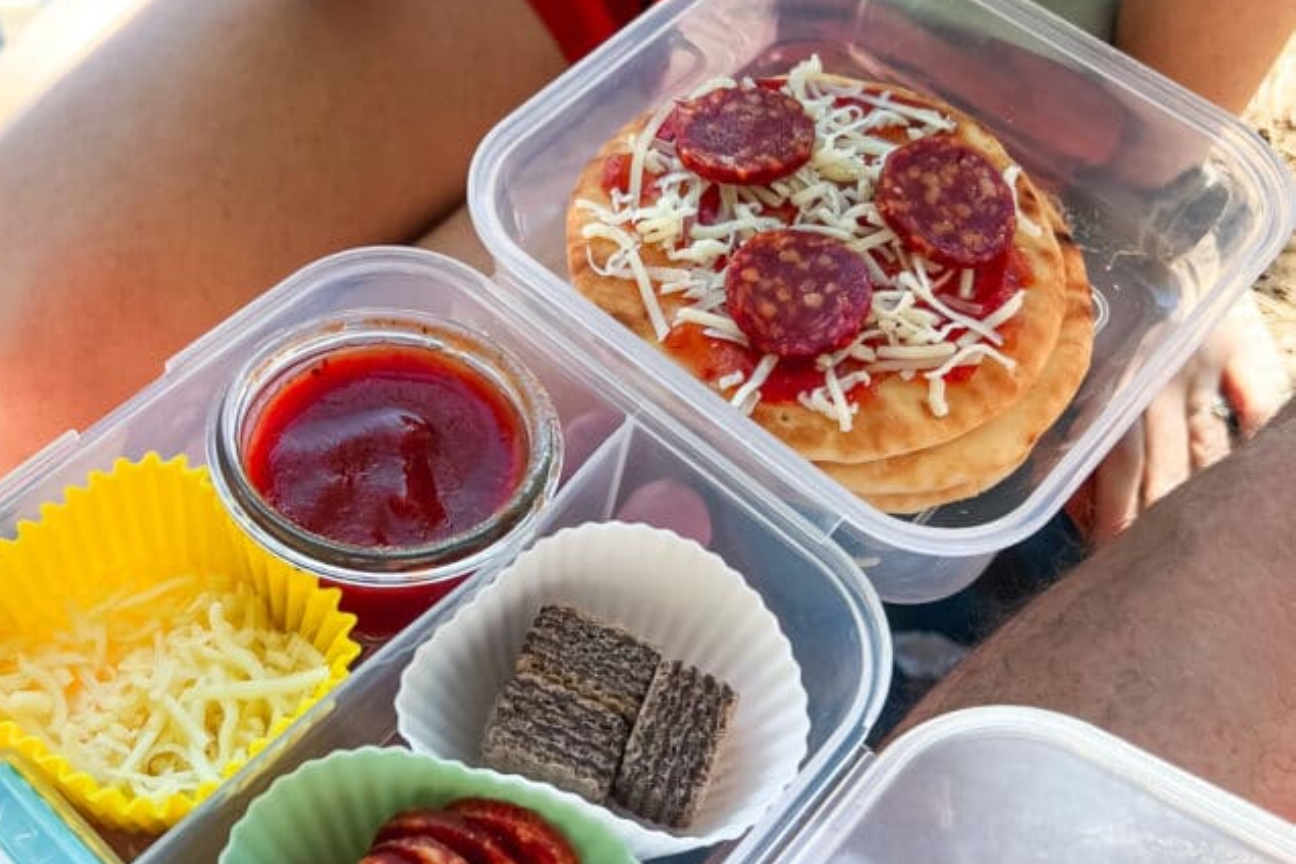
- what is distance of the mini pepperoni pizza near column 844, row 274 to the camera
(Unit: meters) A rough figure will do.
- roughly 0.47 m
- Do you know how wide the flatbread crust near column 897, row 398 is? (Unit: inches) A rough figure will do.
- roughly 4 in
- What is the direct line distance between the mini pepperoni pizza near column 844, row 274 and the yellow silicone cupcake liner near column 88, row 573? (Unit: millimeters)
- roughly 152 mm
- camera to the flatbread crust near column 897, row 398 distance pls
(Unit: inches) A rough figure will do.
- roughly 18 in
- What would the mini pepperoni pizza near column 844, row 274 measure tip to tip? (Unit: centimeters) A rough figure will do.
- roughly 10 cm
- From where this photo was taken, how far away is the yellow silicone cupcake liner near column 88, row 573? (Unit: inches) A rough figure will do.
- roughly 18 in
